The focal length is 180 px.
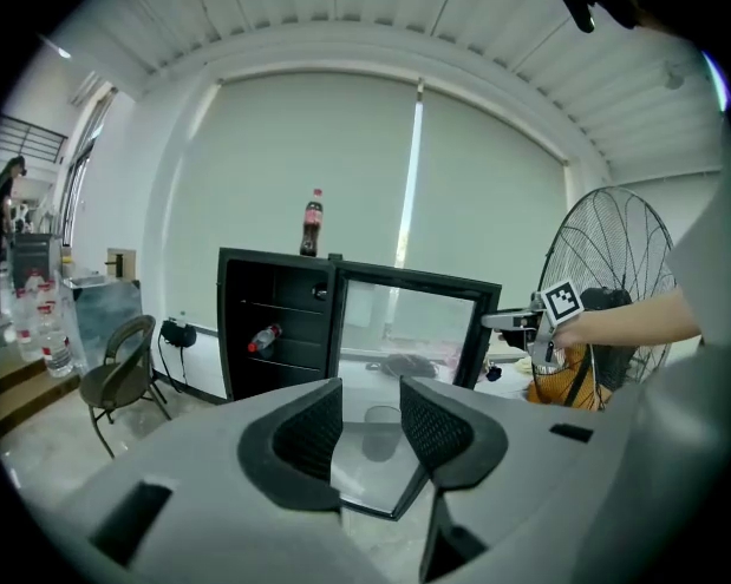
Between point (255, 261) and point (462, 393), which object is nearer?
point (462, 393)

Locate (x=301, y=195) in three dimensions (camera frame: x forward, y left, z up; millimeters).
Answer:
(973, 388, 589)

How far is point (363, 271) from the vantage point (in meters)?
0.40

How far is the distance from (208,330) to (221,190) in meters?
1.02

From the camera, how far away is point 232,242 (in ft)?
3.22

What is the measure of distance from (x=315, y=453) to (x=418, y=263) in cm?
110.3

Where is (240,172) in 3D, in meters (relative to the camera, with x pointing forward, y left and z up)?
(0.907, 0.829, 0.790)

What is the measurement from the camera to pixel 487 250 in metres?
1.10

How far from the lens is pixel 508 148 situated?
0.98 metres

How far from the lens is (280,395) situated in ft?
0.27

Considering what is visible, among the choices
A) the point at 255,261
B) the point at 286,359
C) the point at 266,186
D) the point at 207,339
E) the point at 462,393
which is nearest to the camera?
the point at 462,393

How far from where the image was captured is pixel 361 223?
3.378 feet

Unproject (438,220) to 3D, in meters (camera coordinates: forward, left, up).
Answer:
(1.049, -0.468, 0.462)

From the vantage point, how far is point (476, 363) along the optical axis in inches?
14.31

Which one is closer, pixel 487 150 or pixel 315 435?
pixel 315 435

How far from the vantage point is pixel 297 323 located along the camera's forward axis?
79.1cm

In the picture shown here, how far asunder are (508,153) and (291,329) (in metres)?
2.00

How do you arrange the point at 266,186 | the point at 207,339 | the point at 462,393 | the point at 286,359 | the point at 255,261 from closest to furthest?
the point at 462,393, the point at 255,261, the point at 286,359, the point at 266,186, the point at 207,339

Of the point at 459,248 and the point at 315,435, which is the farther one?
the point at 459,248

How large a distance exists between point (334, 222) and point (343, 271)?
712 mm

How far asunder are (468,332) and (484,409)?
0.39 meters

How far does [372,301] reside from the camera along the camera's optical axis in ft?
1.44

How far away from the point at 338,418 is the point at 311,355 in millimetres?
783
